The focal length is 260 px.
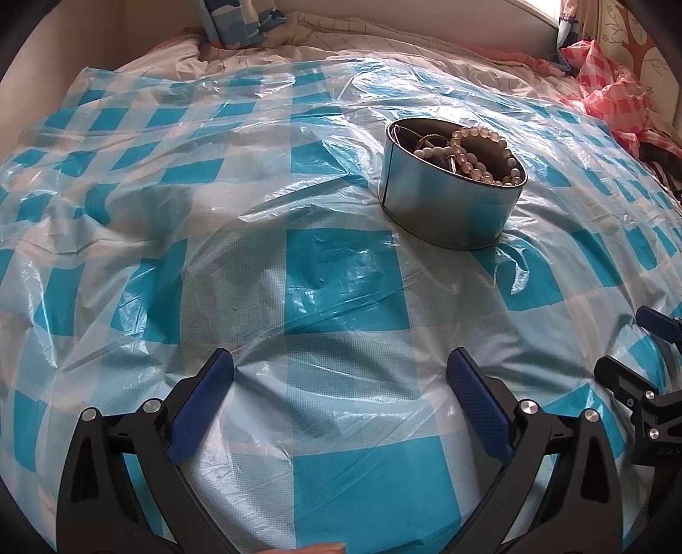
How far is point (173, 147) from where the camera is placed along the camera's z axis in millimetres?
203

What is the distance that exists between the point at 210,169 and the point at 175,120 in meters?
0.219

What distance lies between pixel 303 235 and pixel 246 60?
657mm

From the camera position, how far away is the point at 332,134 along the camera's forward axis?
0.208 meters

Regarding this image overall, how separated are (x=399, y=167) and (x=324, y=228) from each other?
5.6 centimetres

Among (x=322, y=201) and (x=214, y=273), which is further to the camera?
(x=322, y=201)

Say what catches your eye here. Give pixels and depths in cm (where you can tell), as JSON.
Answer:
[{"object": "round metal tin", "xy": [448, 204], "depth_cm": 12.9}, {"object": "blue-and-white checked plastic sheet", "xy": [341, 290], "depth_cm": 11.9}, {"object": "red checked cloth", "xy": [609, 89]}]

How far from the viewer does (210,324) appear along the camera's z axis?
0.357 feet

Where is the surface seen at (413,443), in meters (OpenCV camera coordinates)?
(0.027, 0.059, 0.077)

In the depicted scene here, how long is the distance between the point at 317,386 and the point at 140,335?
0.098 metres

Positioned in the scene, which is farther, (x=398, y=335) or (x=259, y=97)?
(x=259, y=97)

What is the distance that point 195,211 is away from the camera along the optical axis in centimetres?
12.1

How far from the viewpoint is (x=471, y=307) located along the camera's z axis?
0.380ft

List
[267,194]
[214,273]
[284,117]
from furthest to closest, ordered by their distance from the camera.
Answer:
[284,117]
[267,194]
[214,273]

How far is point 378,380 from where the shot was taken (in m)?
0.096

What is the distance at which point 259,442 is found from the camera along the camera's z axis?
7.6cm

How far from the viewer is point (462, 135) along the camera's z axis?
163 millimetres

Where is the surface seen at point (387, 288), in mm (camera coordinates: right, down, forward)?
(22, 5, 120)
